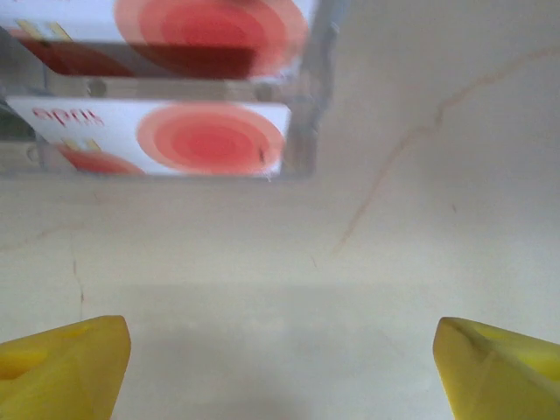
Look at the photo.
Of the cards at (210, 138) and the tray at (308, 104), the lower depth value goes to the cards.
Comparing how far the point at (411, 254) and the point at (533, 348) are from the camera, the farther is the point at (411, 254).
The camera's distance to the point at (162, 162) comes out to 0.139m.
Measured from the camera, the point at (80, 177) is 0.153m away.
The estimated depth of the point at (106, 115) from the camera is 0.110m.
